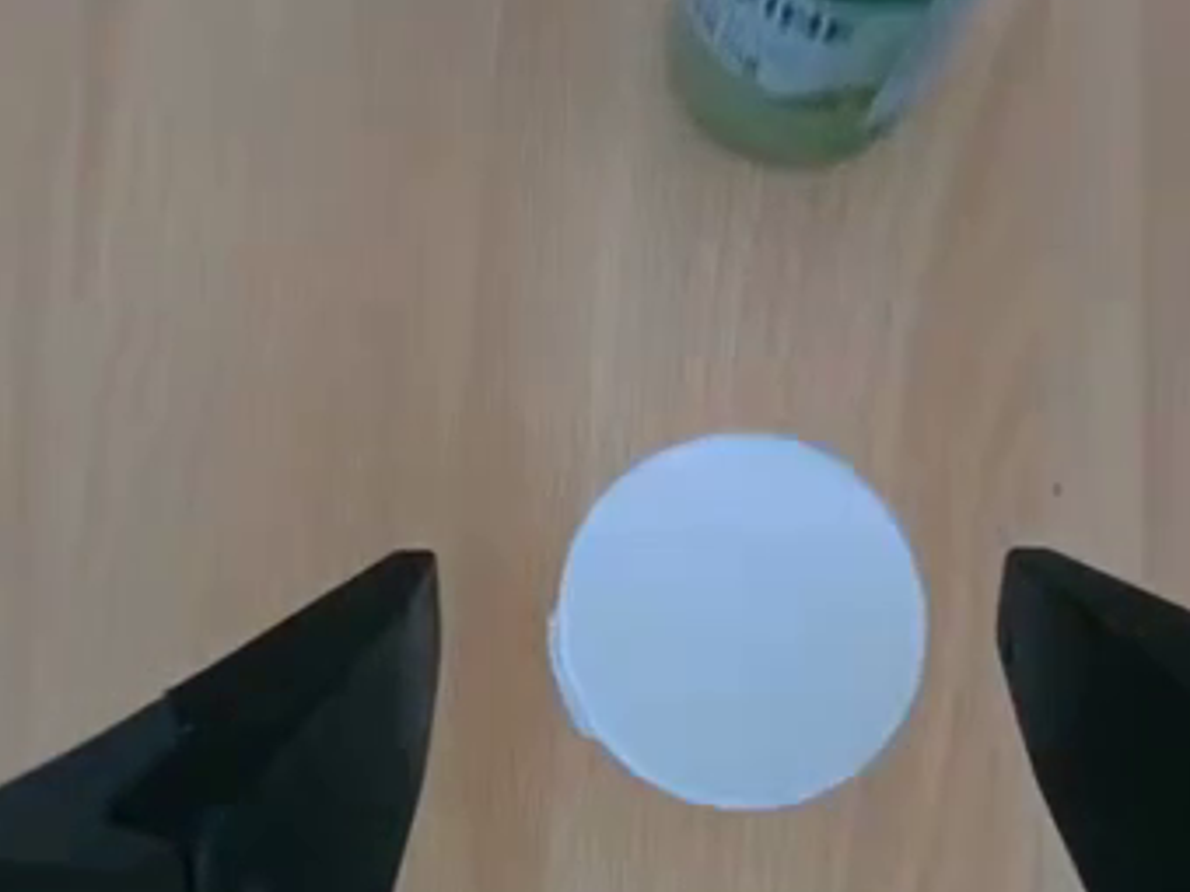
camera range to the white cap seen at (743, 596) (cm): 14.2
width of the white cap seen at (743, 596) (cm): 4.5
